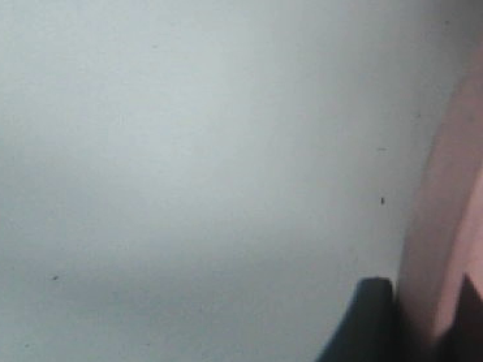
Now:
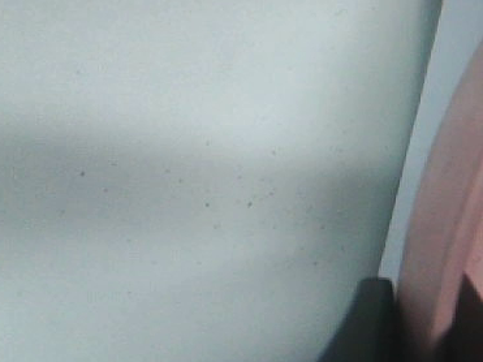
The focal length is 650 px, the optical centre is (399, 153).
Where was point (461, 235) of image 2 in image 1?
moved
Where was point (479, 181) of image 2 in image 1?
moved
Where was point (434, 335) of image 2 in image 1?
on the gripper
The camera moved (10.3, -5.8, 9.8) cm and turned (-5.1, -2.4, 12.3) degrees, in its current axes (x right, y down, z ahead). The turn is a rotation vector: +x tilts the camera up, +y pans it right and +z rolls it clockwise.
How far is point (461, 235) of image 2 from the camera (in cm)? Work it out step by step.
Same point in image 1: it moved, so can't triangulate
Depth: about 8.9 cm
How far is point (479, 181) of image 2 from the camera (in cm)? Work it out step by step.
Same point in image 1: it moved, so can't triangulate
Depth: about 8.7 cm
